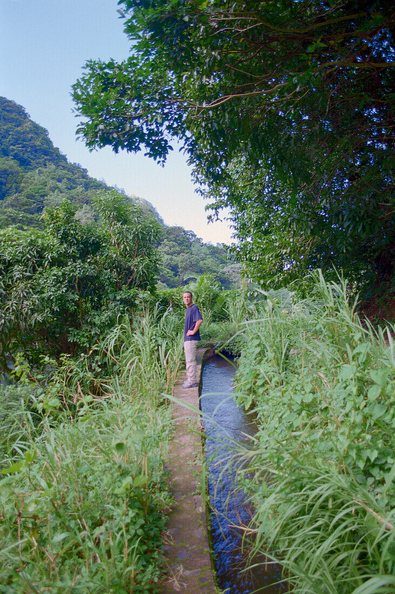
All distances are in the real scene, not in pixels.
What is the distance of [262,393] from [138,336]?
188cm

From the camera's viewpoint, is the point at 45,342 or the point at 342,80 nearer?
the point at 342,80

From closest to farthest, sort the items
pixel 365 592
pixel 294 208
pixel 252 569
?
pixel 365 592 < pixel 252 569 < pixel 294 208

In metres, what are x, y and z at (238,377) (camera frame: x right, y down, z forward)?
(0.52, 1.02, 4.34)

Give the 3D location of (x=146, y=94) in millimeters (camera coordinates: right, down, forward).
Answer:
(-685, -2736, 4629)

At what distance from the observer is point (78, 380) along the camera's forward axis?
4816 mm

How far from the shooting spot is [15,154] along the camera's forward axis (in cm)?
3041

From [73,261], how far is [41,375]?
1981 mm

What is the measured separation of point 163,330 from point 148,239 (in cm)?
193

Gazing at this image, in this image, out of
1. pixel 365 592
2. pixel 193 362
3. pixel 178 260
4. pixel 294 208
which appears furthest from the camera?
pixel 178 260

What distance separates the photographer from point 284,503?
1.67m

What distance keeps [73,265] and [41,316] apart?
1.00m

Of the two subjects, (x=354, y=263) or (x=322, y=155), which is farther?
(x=354, y=263)

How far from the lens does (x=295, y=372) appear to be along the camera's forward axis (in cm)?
323

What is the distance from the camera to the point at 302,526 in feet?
5.57

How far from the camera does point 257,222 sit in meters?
8.22

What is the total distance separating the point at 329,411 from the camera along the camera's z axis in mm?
2020

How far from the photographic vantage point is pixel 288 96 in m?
3.90

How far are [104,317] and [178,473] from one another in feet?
11.8

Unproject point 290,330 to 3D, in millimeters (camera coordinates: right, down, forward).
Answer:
(637, 230, 2338)

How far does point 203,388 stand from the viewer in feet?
17.1

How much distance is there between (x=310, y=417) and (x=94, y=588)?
4.66 ft

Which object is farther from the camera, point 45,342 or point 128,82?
point 45,342
